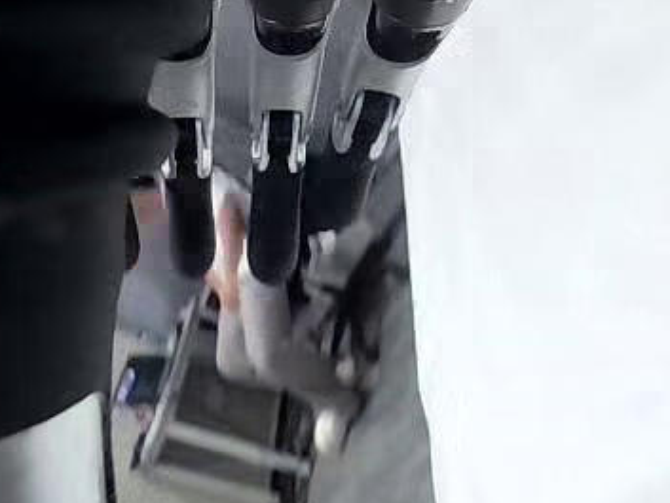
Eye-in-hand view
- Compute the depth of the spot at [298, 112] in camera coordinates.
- 13.6 centimetres
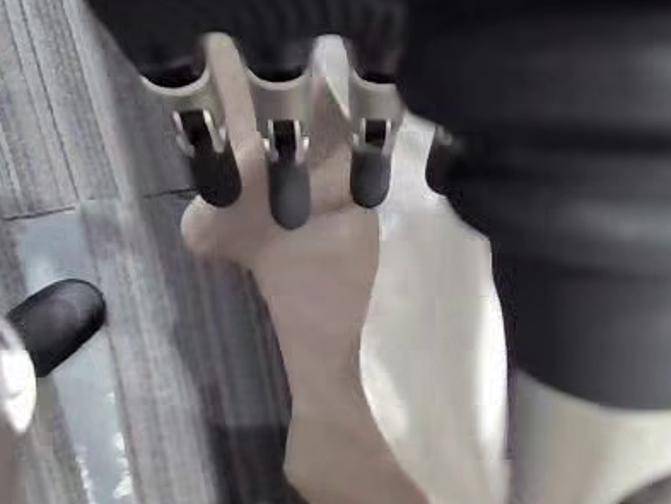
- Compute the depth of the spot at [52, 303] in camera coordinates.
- 53.7 centimetres
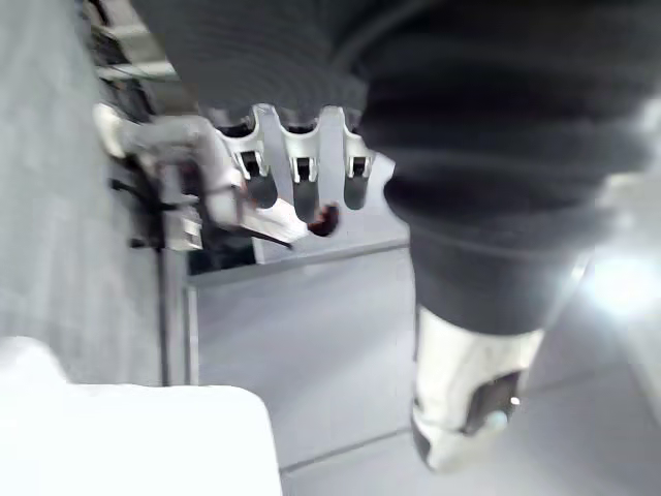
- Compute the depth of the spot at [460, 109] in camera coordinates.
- 4.9 centimetres
